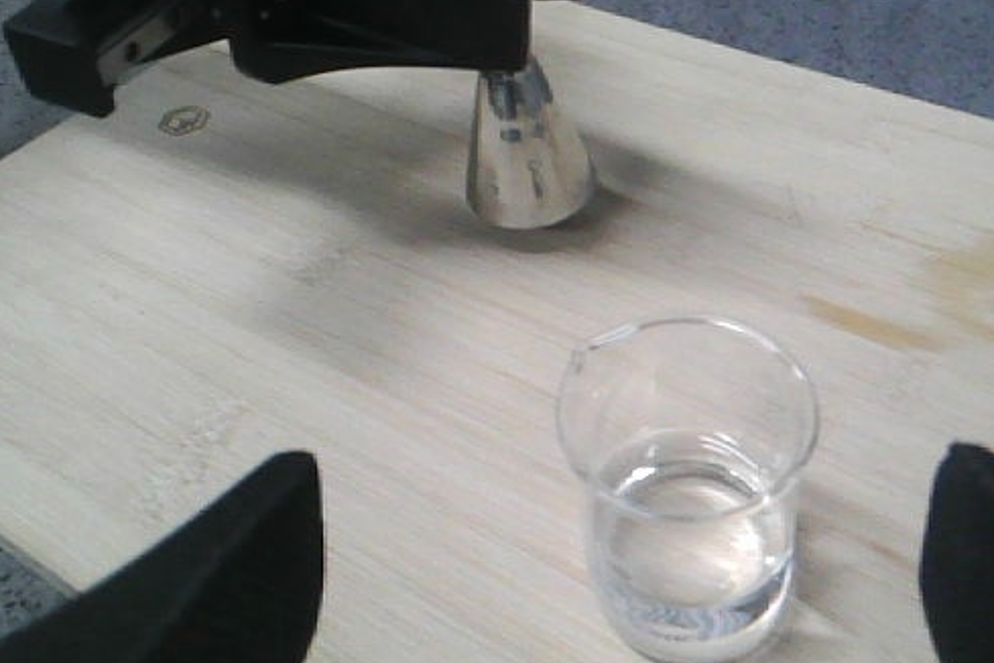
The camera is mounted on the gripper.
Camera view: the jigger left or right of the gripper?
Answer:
left
